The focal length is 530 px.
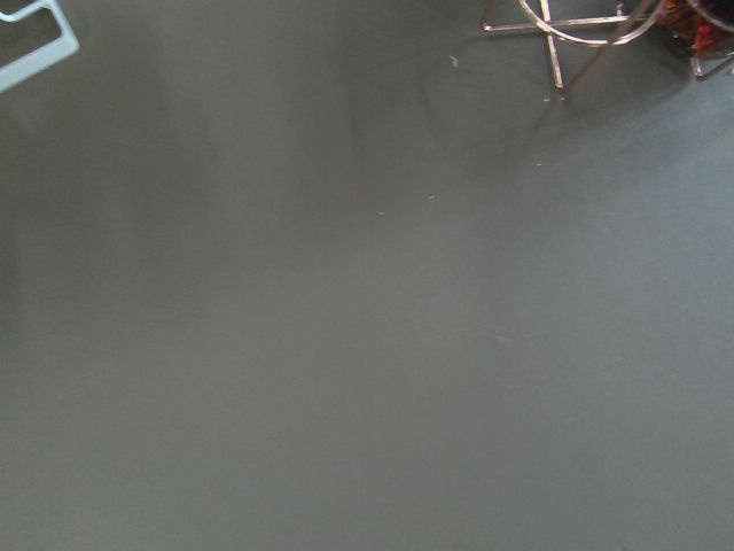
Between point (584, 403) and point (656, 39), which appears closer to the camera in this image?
point (584, 403)

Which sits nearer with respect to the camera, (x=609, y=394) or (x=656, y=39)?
(x=609, y=394)

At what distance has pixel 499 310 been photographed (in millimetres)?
315

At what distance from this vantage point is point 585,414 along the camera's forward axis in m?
0.311

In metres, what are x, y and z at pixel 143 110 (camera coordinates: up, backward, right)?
(0.099, -0.315, -0.132)

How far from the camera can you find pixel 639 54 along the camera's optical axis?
0.332 m

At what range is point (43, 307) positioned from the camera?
0.304m

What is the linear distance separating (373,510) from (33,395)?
0.202 m

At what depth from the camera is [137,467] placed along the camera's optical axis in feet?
0.982

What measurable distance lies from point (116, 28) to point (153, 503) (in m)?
0.278

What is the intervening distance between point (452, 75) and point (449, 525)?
10.45 inches

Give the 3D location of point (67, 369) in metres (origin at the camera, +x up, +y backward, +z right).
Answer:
(-0.051, -0.302, -0.170)

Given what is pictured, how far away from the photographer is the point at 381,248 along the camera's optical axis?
12.41 inches

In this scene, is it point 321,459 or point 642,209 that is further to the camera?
point 642,209

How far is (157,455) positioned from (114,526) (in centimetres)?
4.5

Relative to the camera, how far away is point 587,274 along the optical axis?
31.9 cm

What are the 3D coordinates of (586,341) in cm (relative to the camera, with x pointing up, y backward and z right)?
(-3.7, -31.5, 13.0)

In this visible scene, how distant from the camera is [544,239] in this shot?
1.050 ft

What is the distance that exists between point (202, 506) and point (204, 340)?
0.305ft

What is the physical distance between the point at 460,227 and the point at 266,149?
12.4cm

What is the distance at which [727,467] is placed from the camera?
312 mm
